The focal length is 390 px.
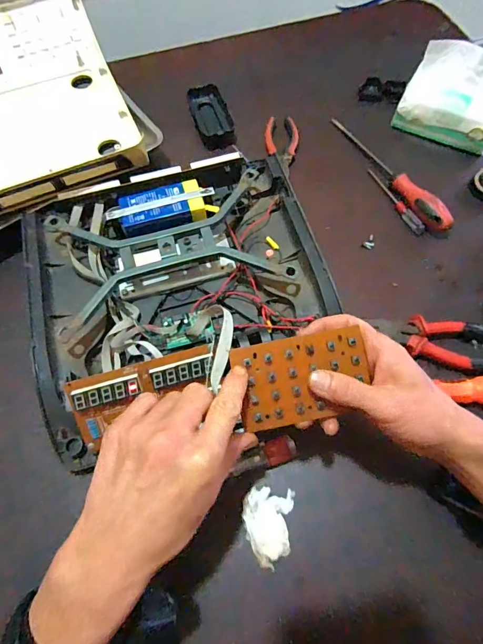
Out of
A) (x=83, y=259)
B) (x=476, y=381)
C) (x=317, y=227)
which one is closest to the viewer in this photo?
(x=476, y=381)

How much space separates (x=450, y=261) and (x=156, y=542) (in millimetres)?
474

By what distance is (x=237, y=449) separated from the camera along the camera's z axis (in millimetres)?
306

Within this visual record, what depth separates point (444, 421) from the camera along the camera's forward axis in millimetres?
293

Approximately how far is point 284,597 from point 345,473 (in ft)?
0.42

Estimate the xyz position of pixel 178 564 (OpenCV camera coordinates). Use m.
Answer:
(-0.059, 0.227, 0.368)

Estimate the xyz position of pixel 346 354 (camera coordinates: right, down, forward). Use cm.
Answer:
(8.8, 2.7, 32.7)

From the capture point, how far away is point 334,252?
51.1 cm

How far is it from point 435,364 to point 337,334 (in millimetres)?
180

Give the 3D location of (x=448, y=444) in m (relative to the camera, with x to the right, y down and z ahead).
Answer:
(0.155, 0.092, 0.295)

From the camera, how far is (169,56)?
0.64m

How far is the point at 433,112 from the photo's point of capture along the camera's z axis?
56.1 cm

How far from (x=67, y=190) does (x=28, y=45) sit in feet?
0.99

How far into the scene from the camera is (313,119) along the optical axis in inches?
23.98

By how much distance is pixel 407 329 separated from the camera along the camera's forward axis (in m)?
0.45

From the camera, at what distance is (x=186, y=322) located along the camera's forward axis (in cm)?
43.4

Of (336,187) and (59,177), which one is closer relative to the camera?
(59,177)

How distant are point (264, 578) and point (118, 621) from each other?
0.590ft

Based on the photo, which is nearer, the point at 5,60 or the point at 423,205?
the point at 423,205

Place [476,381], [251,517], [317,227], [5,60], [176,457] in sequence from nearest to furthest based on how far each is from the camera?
[176,457] → [251,517] → [476,381] → [317,227] → [5,60]

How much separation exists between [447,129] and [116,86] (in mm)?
486

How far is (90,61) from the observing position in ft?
1.97

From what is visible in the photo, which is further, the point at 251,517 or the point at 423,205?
the point at 423,205
